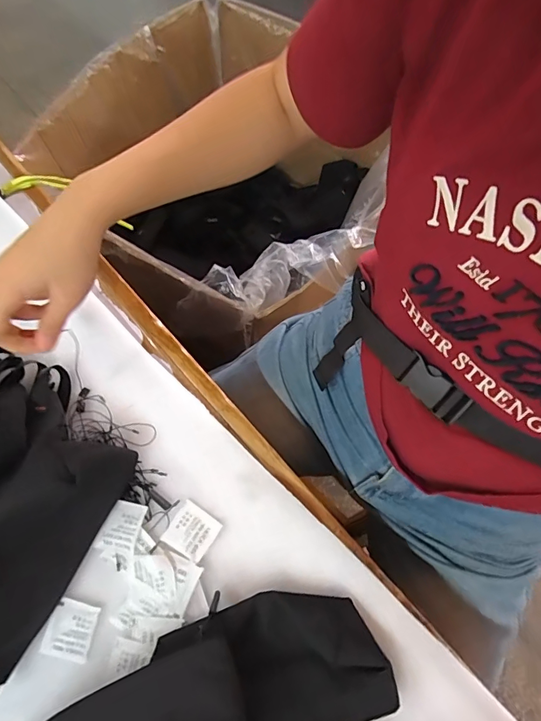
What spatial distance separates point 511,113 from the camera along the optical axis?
20.4cm

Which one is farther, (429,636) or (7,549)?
(429,636)

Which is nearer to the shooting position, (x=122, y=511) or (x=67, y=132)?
(x=122, y=511)

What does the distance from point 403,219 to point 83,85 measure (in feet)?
2.58

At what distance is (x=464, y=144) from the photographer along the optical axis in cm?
22.7

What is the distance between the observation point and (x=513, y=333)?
253 mm

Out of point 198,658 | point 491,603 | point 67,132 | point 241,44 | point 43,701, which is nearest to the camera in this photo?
point 198,658

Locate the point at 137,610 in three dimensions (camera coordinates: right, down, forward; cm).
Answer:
(-11.0, 20.7, 35.7)

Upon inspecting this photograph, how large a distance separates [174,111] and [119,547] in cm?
98.5

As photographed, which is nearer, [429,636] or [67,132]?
[429,636]

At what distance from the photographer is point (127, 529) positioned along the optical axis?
0.38m

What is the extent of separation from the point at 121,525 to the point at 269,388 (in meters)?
0.22

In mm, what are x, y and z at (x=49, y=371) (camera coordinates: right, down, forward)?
(-215, 10, 419)

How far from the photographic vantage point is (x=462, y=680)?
344 mm

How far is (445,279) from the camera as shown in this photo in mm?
269

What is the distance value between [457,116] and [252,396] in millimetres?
352

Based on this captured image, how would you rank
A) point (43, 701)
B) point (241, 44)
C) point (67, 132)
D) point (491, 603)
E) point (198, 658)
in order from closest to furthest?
point (198, 658), point (43, 701), point (491, 603), point (67, 132), point (241, 44)

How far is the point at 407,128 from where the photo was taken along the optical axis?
0.27m

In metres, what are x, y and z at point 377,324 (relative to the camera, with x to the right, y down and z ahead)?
(0.091, -0.031, 0.369)

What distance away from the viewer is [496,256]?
24.3cm

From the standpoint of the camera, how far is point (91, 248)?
0.34 meters

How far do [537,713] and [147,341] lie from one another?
1.20 metres
